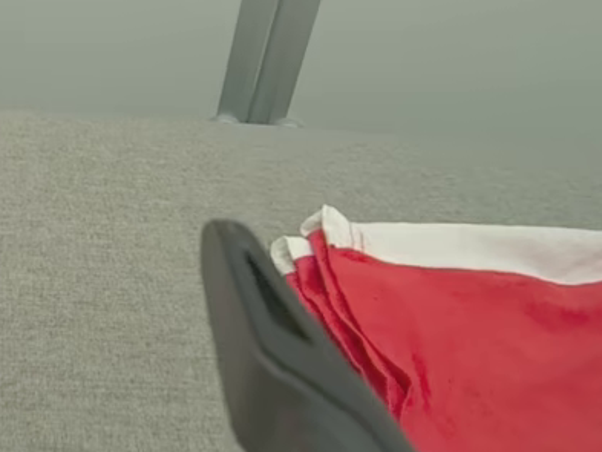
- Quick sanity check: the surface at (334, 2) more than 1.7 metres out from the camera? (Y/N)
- N
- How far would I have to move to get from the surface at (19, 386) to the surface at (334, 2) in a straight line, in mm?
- 605 millimetres
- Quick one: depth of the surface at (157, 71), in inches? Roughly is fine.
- 29 inches
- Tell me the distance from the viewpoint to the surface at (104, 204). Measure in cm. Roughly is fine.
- 34 centimetres
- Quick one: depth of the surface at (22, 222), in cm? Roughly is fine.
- 31 centimetres
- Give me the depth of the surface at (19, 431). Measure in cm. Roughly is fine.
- 22 centimetres
